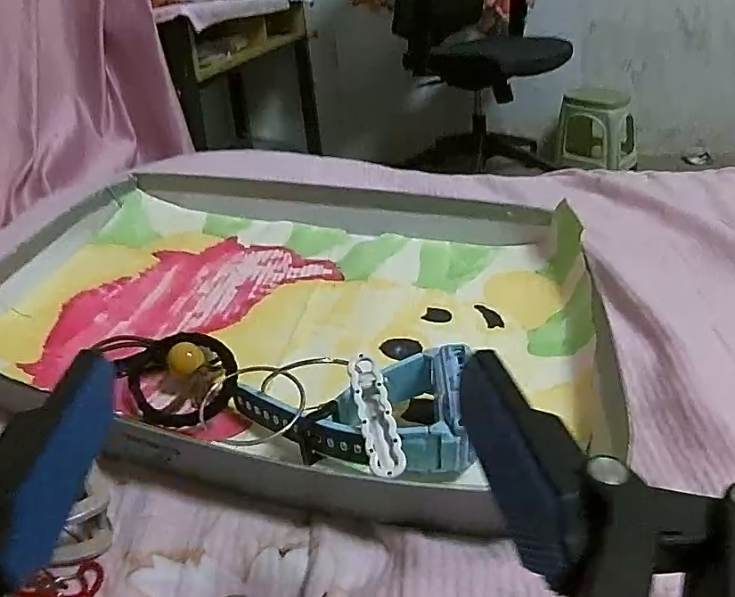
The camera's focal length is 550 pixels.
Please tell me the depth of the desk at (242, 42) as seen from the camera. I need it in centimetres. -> 130.8 centimetres
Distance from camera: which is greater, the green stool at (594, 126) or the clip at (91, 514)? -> The green stool
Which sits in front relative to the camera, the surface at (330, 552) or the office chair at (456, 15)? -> The surface at (330, 552)
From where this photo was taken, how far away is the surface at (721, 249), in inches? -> 14.1 inches
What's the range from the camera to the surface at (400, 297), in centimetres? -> 33.7 centimetres
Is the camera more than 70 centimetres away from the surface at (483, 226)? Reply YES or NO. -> NO
